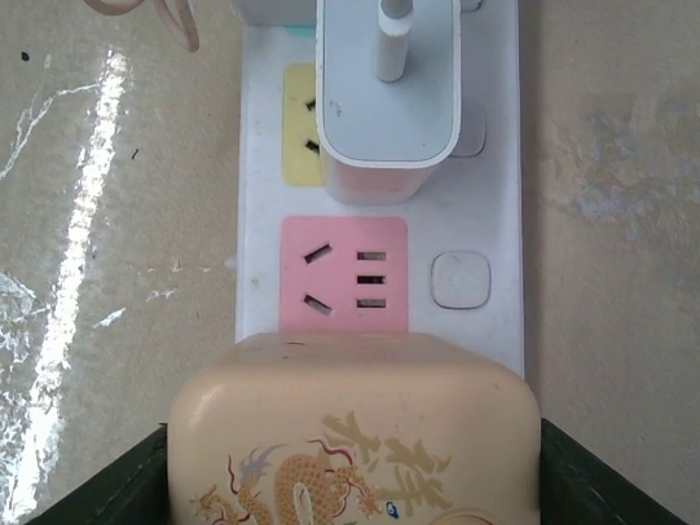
Operator: Estimate the real-world distance between the spot at pixel 551,66 and the spot at pixel 75,64. (in cm) A rough figure will do. Leave out the unit.
Robot: 17
Operator: Estimate the real-world distance between the spot at pixel 233,388 and the spot at pixel 115,207. (in cm) A rough figure will do. Leave out the unit.
Robot: 12
Operator: Estimate the real-world distance between the spot at pixel 555,95 and the spot at pixel 130,215. (in cm) A rough figure will do. Leave out the unit.
Robot: 16
Operator: Please report the distance between the lens and the spot at pixel 115,207. (in cm) A rough figure will do. Leave out the unit.
Robot: 17
Operator: Is the spot at pixel 75,64 nearer to the point the photo was taken from than the spot at pixel 233,388?
Robot: no
Operator: What distance separates the spot at pixel 555,95 from the camera, in cm? A rough figure will do. Leave out the unit.
Robot: 19
Operator: If I'm looking through this camera, how far away is the spot at pixel 130,215, in cm? A rough figure will do. Leave out the unit.
Robot: 17
